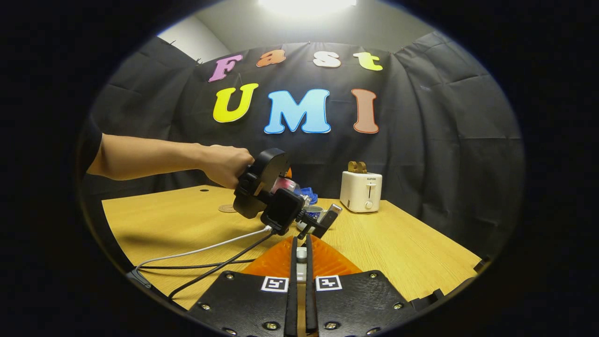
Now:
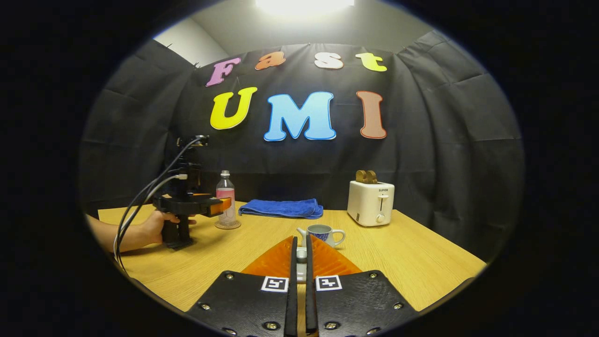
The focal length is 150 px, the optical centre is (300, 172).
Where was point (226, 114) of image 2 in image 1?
[229, 108]
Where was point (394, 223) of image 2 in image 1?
[382, 211]
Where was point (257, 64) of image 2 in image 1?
[258, 62]
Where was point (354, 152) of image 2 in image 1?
[348, 145]
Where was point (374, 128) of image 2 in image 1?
[367, 123]
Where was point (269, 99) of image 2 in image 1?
[270, 95]
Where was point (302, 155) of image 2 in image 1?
[299, 146]
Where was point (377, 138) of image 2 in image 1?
[369, 133]
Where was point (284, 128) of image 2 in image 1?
[283, 121]
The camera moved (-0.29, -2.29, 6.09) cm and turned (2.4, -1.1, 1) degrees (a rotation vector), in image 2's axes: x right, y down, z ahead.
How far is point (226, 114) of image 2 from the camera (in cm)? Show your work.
In image 1: (229, 108)
Lens distortion: too large to triangulate
Depth ≈ 74.6 cm
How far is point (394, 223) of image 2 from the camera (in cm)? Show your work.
In image 1: (382, 211)
Lens distortion: too large to triangulate
Depth ≈ 45.8 cm
